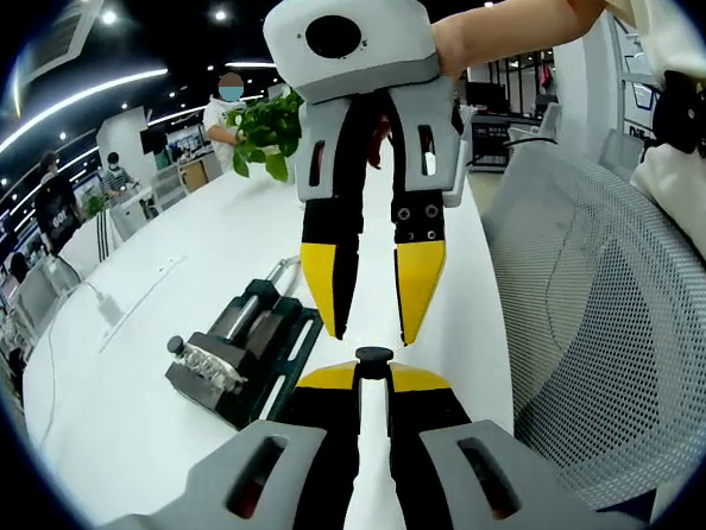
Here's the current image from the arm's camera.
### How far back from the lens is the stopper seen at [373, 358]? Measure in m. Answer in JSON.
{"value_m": 0.117}

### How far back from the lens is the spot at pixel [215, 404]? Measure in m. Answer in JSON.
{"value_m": 0.147}

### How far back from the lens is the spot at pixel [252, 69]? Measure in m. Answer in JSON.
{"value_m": 4.107}

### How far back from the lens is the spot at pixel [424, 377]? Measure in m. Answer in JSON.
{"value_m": 0.095}

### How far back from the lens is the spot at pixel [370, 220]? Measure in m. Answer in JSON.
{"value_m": 0.433}

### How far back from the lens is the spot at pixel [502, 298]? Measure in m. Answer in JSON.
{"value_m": 0.263}

